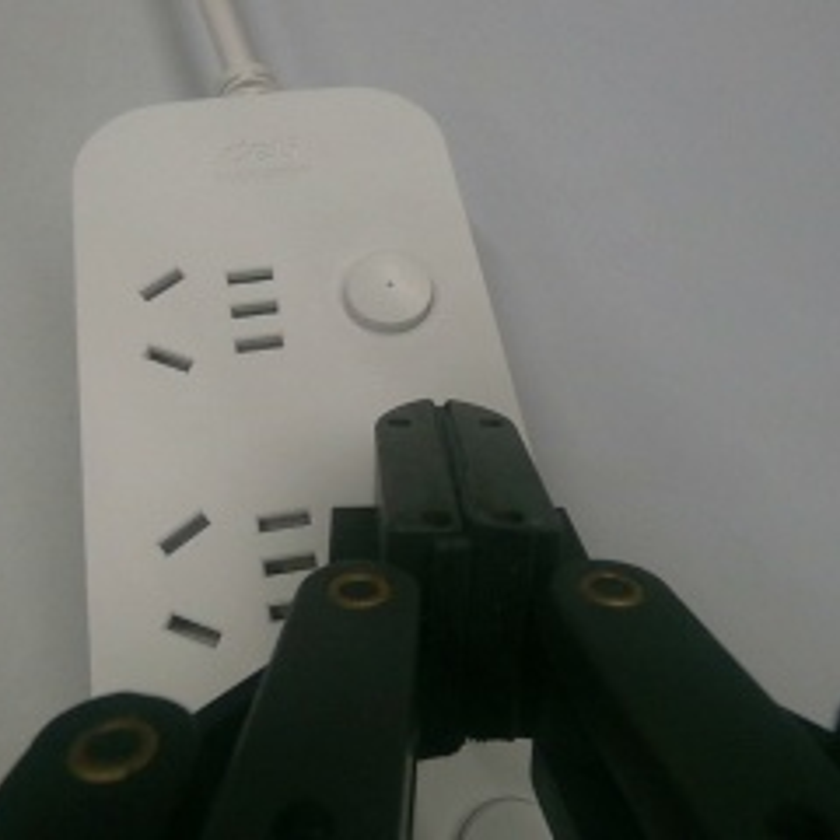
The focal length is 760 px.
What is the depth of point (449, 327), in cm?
12.3
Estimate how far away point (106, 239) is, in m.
0.128
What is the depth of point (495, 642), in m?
0.072
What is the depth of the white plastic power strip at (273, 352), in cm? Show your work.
Physical span ≈ 6.7 cm
Opposite edges: (77, 359), (500, 344)
Apparent span = √((500 − 77)² + (359 − 344)²) = 423 px
Depth = focal length × physical span / apparent span = 760 × 6.7 / 423 = 12.0 cm
